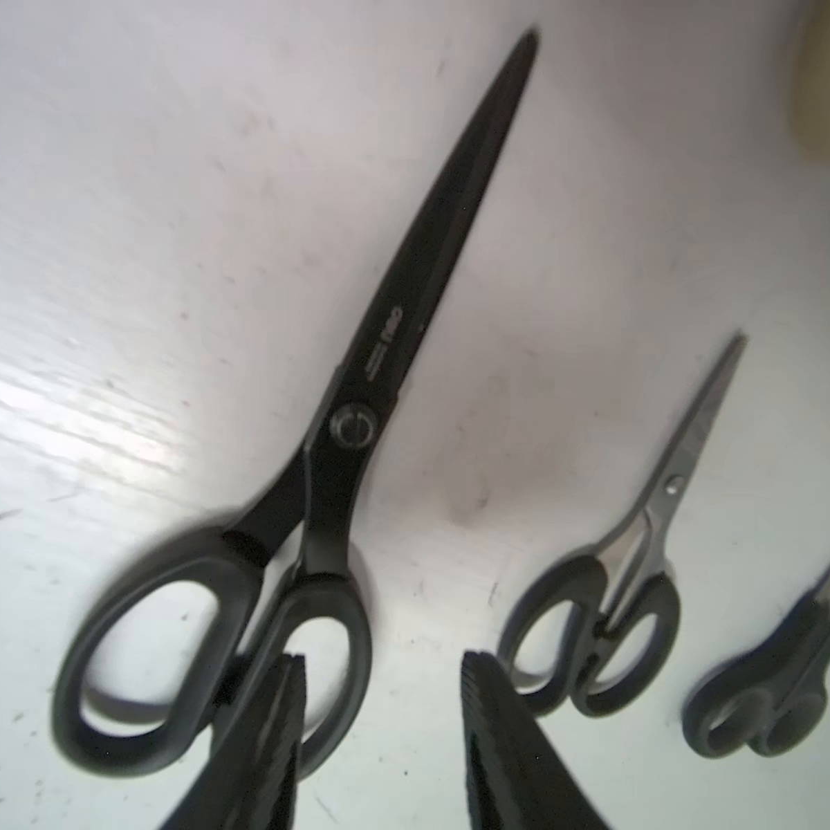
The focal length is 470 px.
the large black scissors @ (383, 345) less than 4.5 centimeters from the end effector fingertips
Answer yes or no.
No
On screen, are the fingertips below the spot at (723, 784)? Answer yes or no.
No
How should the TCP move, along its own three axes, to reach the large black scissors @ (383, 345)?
0.1 centimeters to the right, 5.8 centimeters up, 2.6 centimeters forward
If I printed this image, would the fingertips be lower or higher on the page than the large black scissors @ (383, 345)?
Lower
